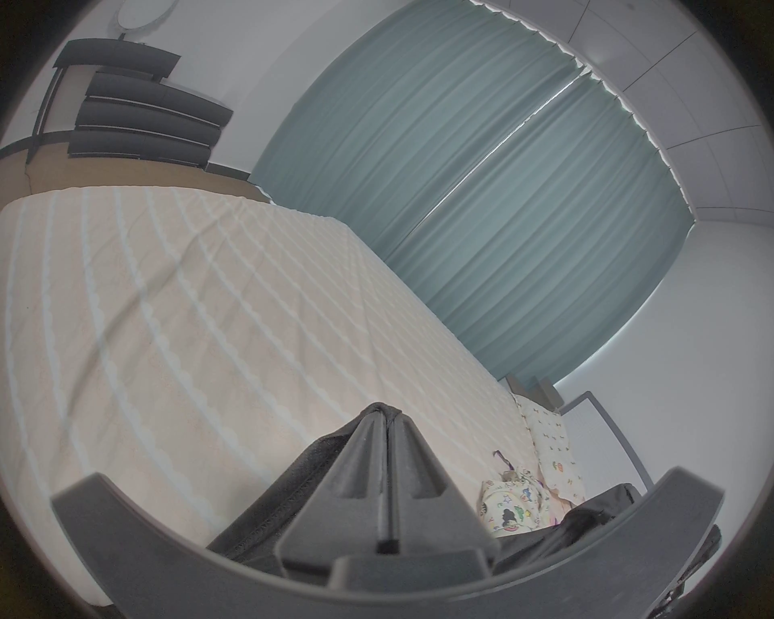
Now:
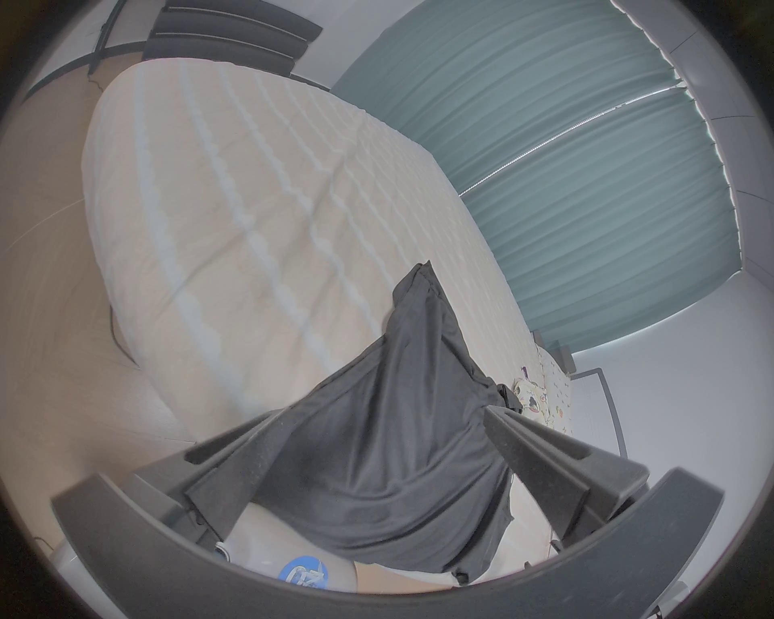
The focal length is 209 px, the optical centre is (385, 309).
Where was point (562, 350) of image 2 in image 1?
[542, 384]
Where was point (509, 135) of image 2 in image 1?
[426, 185]
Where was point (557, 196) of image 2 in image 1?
[490, 233]
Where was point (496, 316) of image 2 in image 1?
[440, 411]
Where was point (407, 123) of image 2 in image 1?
[325, 197]
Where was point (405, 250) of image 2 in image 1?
[226, 411]
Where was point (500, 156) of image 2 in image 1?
[422, 209]
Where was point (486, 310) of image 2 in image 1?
[418, 416]
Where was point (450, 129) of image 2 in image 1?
[367, 194]
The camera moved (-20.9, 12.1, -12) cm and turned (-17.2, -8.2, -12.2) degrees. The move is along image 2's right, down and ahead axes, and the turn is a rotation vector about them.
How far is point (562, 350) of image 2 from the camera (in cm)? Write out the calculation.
Match in image 1: (542, 384)
Lens distortion: too large to triangulate
Depth by eye ≈ 150.3 cm
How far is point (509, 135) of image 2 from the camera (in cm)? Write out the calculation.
Match in image 1: (426, 185)
Lens distortion: too large to triangulate
Depth by eye ≈ 105.4 cm
